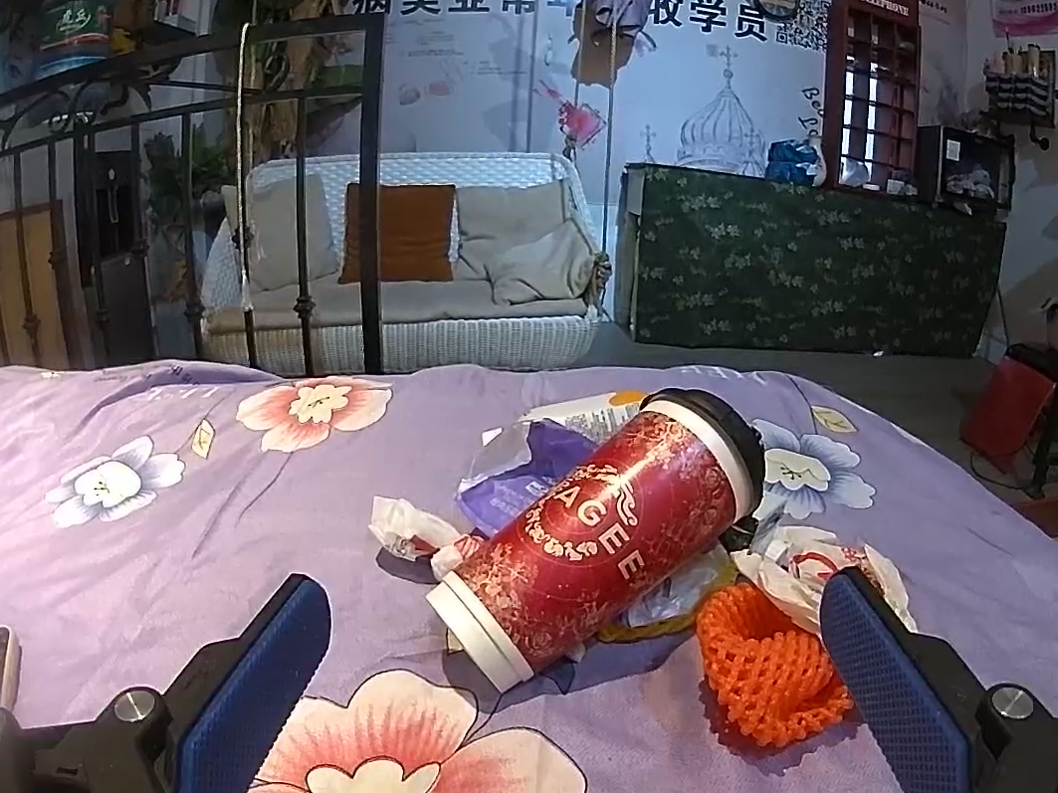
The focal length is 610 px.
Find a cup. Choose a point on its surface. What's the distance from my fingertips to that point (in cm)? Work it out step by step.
Where the fingertips would meet: pixel (578, 565), depth ≈ 13.1 cm
Cup: pixel (610, 528), depth ≈ 28.1 cm
Ahead = object depth - fingertip depth = 28.1 - 13.1 = 15.0 cm
Right of the fingertips ≈ 1.5 cm
Down from the fingertips ≈ 2.2 cm
Distance = √(ahead² + right² + down²) = √(15.0² + 1.5² + 2.2²) = 15.2 cm
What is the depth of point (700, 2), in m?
2.41
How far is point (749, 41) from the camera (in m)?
2.50
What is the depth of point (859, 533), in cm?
42.2
